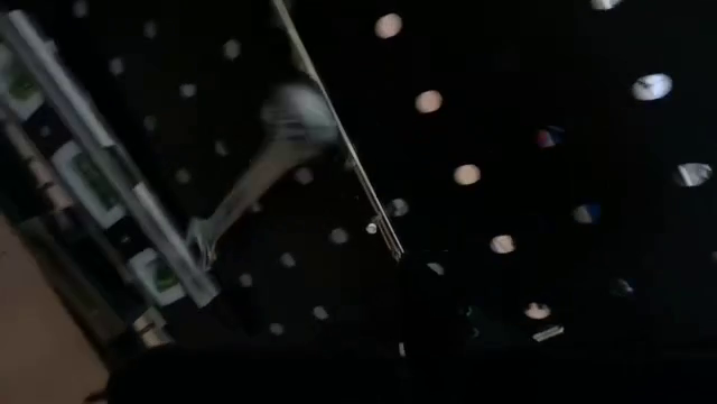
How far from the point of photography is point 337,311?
18.7 centimetres

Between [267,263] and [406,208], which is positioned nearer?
[406,208]

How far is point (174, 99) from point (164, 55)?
0.021 meters

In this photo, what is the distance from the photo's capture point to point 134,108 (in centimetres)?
19.2

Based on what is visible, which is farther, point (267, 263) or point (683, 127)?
point (267, 263)

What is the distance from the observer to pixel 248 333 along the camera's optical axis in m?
0.211

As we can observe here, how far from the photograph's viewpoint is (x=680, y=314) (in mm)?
136

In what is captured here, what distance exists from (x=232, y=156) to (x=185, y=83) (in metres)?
0.042

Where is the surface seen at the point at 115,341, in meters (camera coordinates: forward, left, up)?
(0.224, 0.152, -0.085)

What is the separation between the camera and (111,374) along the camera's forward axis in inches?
9.19

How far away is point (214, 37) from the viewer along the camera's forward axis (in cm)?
16.6

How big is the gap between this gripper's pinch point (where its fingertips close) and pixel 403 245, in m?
0.057

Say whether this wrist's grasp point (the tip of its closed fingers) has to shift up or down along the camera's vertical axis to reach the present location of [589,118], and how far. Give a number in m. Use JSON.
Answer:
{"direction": "up", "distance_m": 0.049}

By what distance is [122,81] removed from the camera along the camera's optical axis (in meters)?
0.189

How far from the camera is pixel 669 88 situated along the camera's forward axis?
11.8 centimetres

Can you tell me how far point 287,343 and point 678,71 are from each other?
0.206 metres

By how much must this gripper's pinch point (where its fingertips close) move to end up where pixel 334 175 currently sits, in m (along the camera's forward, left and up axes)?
(0.058, 0.023, 0.032)

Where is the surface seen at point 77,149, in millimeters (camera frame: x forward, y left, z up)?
(184, 144, 28)

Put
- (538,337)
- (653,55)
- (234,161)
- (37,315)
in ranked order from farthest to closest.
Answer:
(37,315) → (234,161) → (538,337) → (653,55)

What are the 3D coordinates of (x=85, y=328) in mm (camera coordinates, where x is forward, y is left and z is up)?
(232, 177, -79)

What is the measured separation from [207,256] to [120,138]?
0.080 meters

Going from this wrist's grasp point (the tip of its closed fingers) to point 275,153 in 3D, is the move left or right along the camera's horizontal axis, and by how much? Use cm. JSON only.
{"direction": "left", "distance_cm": 5.1}

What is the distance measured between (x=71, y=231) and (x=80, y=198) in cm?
2.1

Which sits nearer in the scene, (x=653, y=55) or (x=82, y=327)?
(x=653, y=55)

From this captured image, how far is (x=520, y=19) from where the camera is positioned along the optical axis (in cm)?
12.6

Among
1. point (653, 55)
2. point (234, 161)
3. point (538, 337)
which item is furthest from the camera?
point (234, 161)

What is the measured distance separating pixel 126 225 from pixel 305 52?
0.132 meters
